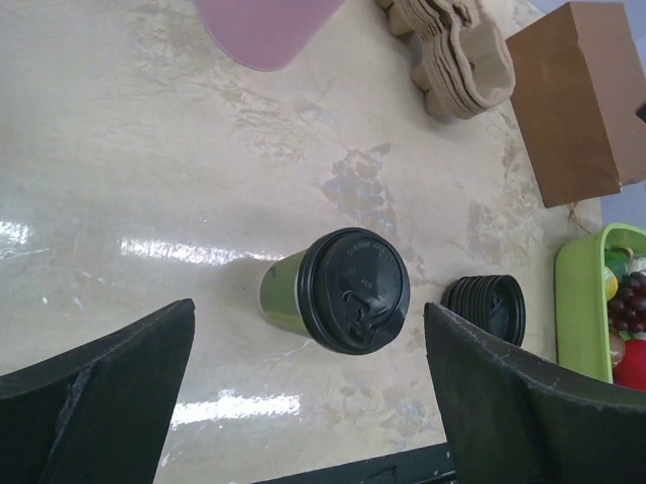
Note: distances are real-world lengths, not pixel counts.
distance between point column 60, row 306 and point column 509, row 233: 53.9 cm
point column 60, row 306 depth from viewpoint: 26.8 cm
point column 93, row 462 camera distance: 8.4 cm
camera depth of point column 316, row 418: 36.2 cm
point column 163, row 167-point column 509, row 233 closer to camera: point column 163, row 167
